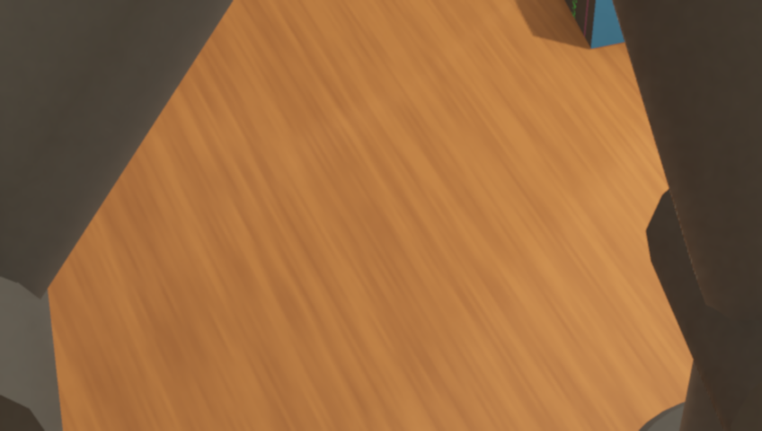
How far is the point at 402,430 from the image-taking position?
0.689 metres

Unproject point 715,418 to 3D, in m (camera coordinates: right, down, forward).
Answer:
(0.111, 0.067, 0.561)

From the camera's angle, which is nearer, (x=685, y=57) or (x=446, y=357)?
(x=685, y=57)

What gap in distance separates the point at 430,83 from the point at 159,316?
0.618ft

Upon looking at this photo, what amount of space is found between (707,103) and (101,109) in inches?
7.53

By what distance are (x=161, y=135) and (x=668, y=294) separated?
32.7 centimetres

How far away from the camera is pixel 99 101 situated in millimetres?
290

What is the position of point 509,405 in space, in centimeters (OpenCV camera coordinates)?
(5.3, 7.8, 69.7)

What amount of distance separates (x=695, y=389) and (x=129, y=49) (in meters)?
0.332

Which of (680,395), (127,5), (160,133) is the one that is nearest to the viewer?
(127,5)

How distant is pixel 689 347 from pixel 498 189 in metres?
0.243

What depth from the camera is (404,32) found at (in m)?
0.855

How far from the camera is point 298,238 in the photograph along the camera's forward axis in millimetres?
762

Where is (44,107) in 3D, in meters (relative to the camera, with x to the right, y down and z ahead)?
(-0.056, -0.018, 0.284)

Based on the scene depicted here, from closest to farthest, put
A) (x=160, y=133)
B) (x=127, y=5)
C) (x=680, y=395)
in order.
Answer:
(x=127, y=5) < (x=680, y=395) < (x=160, y=133)

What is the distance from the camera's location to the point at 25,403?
11.00 inches

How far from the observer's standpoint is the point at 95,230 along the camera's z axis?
76.7cm

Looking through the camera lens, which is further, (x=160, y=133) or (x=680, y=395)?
(x=160, y=133)

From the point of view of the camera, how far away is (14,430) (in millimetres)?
283

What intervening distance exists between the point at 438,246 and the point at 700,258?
266 mm

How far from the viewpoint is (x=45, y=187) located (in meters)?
0.291

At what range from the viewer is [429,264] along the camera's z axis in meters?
0.750
